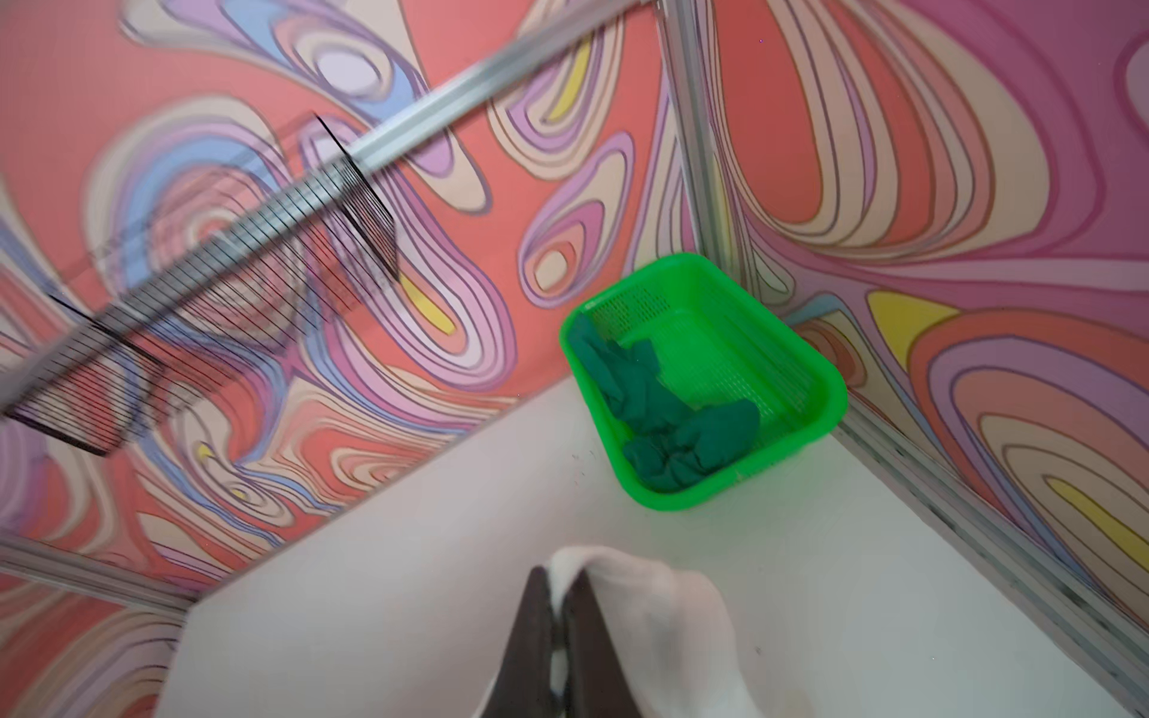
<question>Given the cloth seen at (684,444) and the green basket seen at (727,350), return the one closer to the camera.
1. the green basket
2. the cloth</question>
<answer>2</answer>
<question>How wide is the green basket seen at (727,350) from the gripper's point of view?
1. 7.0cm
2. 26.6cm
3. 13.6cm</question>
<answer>2</answer>
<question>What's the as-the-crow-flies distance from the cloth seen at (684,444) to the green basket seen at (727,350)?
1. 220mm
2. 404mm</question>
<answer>1</answer>
